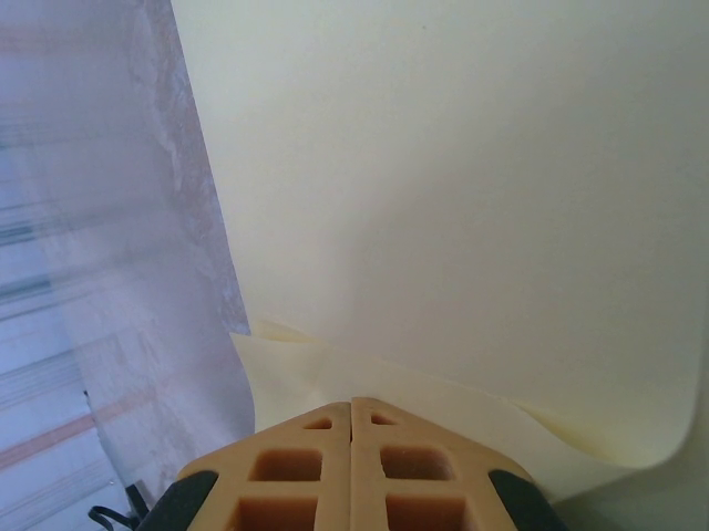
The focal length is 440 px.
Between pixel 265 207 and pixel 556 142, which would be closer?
pixel 556 142

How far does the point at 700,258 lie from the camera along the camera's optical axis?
0.041 metres

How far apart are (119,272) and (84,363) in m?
0.365

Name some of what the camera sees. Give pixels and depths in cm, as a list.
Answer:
- paper (465,199): 5.8 cm

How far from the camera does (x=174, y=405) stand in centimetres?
22.2

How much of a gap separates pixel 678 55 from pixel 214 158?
0.314 feet

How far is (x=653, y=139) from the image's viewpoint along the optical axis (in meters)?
0.041

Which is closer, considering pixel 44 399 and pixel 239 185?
pixel 239 185

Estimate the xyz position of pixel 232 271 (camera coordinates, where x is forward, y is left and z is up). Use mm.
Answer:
(121, 33, -2)

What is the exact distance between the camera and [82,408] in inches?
25.08

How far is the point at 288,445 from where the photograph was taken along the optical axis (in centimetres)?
7.2

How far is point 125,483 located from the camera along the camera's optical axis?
1.817ft

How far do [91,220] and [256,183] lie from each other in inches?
7.60

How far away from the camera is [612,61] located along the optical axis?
4.2cm

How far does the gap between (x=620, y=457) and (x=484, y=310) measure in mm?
24

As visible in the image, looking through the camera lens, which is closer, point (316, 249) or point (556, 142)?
point (556, 142)

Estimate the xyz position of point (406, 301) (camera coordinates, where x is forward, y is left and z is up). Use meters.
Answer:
(0.073, -0.009, -0.006)

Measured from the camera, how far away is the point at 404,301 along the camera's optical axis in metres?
0.073
